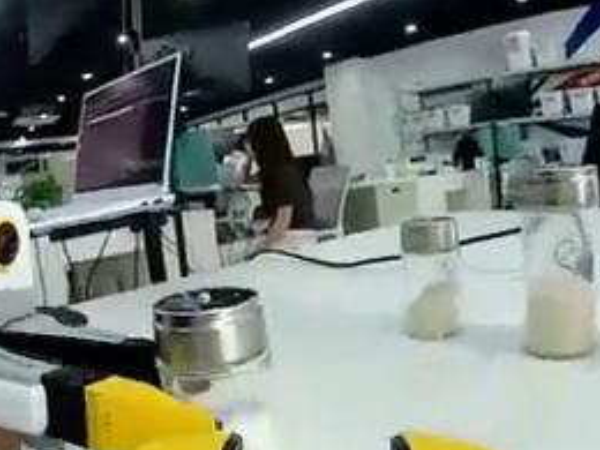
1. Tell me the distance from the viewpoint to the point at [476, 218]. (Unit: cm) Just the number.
104.0
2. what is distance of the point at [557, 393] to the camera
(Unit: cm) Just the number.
23.6
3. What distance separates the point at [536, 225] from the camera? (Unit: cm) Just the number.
28.0
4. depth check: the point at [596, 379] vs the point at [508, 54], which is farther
point at [508, 54]
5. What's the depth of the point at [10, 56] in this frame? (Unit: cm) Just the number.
448.6
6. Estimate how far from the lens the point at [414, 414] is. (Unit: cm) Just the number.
24.8
